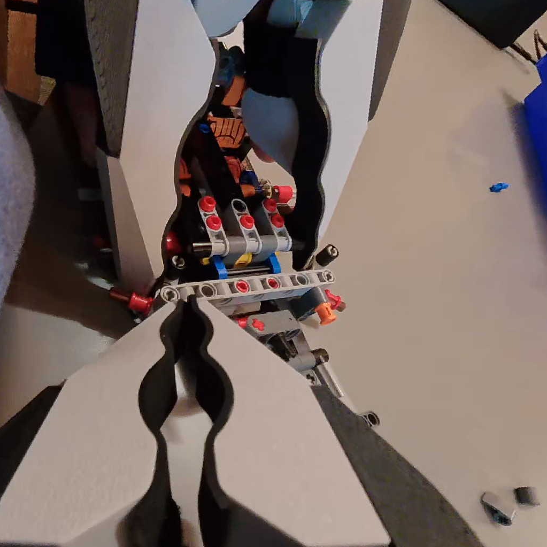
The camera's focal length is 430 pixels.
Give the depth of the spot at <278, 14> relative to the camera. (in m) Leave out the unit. 0.170
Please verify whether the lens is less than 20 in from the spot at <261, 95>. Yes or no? yes
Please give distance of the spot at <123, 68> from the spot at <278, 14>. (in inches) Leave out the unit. 3.0
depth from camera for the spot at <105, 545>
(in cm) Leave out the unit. 5.6
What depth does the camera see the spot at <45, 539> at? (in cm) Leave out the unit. 5.2
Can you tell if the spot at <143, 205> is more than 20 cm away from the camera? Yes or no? no
